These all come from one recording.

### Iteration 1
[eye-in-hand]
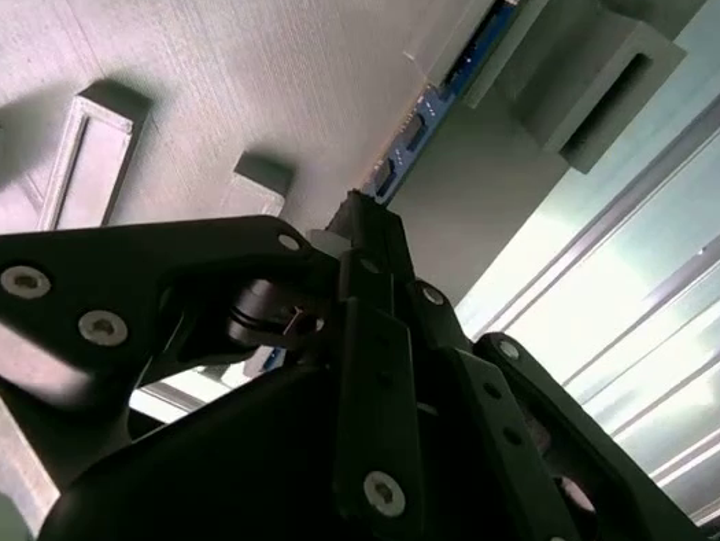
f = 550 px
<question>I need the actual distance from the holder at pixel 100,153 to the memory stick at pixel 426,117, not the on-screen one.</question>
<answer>Approximately 4 in</answer>
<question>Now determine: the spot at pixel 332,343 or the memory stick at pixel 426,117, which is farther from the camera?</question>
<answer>The memory stick at pixel 426,117</answer>
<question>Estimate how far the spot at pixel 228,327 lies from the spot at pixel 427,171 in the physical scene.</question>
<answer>Approximately 3 in</answer>
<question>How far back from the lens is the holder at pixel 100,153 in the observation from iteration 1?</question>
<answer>Approximately 6 in</answer>

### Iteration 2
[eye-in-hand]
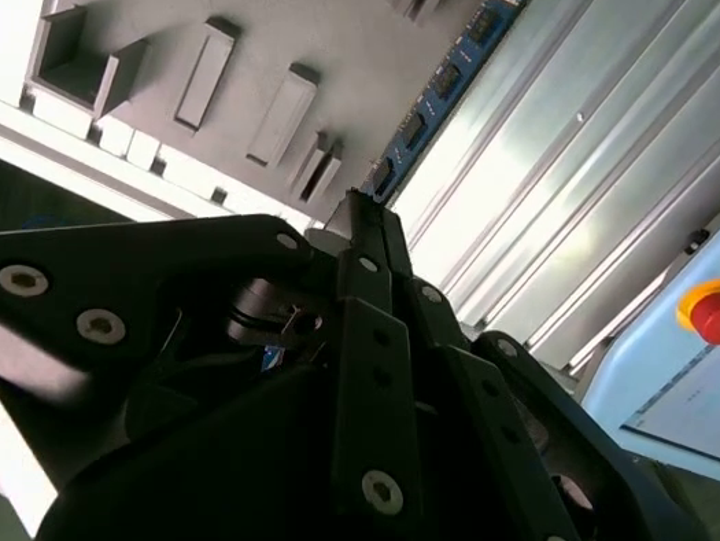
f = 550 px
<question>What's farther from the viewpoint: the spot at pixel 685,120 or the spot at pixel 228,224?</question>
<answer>The spot at pixel 685,120</answer>
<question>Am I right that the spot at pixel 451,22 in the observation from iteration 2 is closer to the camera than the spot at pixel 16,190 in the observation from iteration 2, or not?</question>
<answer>Yes</answer>

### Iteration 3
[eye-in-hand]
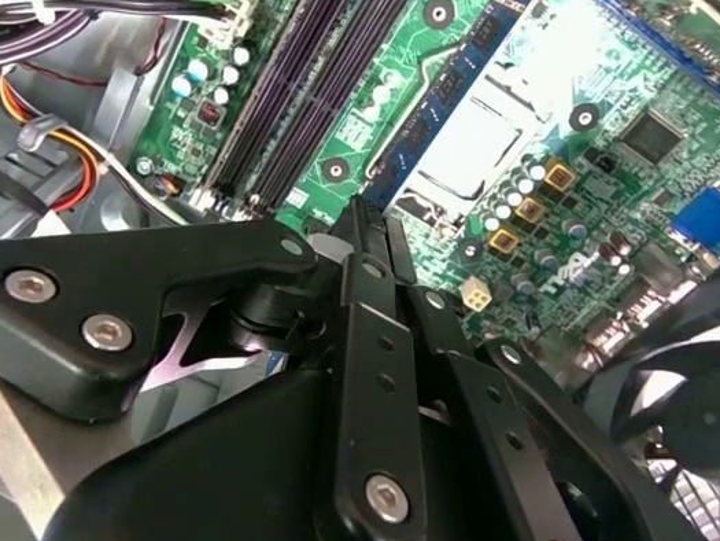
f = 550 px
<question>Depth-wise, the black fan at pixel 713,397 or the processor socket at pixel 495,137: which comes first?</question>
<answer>The black fan</answer>
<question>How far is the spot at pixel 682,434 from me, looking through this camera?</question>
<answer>Approximately 8 in</answer>
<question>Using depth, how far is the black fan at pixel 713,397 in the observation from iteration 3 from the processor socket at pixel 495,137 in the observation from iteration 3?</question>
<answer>Approximately 5 in</answer>
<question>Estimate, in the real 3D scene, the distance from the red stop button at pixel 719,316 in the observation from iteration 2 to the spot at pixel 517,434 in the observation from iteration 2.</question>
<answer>Approximately 11 in</answer>
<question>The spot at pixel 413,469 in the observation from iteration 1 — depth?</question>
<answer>Approximately 3 in</answer>
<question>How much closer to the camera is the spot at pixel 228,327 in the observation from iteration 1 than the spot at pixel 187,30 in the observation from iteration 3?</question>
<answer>4 in</answer>
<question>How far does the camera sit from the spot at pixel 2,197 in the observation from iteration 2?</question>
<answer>Approximately 47 in</answer>
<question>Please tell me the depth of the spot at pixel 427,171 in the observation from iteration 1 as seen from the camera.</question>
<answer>Approximately 7 in</answer>
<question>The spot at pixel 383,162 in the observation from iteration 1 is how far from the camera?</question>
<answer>Approximately 6 in</answer>
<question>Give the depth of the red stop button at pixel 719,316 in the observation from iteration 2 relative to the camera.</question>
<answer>Approximately 12 in</answer>
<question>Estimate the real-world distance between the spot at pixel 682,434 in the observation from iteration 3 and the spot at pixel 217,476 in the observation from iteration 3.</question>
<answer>Approximately 7 in</answer>
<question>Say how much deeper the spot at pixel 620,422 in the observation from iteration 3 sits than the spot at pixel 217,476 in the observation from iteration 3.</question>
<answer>Approximately 6 in</answer>
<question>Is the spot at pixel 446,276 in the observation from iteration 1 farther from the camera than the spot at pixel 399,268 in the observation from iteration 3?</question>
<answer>Yes</answer>
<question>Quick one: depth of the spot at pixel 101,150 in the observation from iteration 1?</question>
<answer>Approximately 6 in</answer>
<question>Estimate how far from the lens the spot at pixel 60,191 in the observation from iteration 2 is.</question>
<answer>Approximately 47 in</answer>
